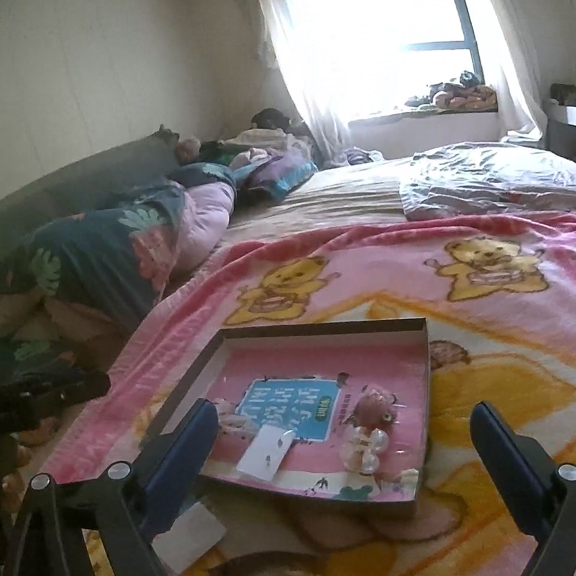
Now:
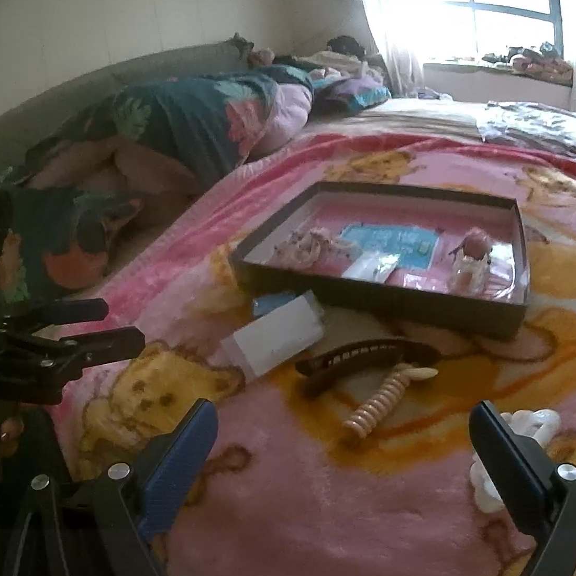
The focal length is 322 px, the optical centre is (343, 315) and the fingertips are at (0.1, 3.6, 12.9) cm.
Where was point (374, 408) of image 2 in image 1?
out of view
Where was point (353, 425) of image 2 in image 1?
out of view
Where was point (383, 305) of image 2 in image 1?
[278, 499]
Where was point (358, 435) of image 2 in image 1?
out of view
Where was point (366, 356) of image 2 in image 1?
[259, 562]
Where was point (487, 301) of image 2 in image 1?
[372, 501]
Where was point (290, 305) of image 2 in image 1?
[190, 511]
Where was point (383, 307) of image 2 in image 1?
[278, 500]
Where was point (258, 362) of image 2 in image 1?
[174, 564]
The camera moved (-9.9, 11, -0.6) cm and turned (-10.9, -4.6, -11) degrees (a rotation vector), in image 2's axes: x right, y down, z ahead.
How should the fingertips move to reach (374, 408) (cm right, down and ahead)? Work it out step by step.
Match in image 1: out of view, so can't triangulate
Depth by eye ≈ 20.6 cm
Right of the camera ≈ 2.0 cm
Down from the camera ≈ 6.1 cm
Offset = (right, down, depth) − fingertips = (2.0, 6.1, 20.6) − (0.1, 3.6, 12.9) = (1.9, 2.5, 7.7) cm
If I closed now, would that point be between the fingertips? no
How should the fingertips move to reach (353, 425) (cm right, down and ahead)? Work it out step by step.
Match in image 1: out of view, so can't triangulate
Depth by eye ≈ 19.6 cm
Right of the camera ≈ 0.7 cm
Down from the camera ≈ 7.0 cm
Offset = (right, down, depth) − fingertips = (0.7, 7.0, 19.6) − (0.1, 3.6, 12.9) = (0.6, 3.4, 6.7) cm
If I closed now, would that point be between the fingertips? no
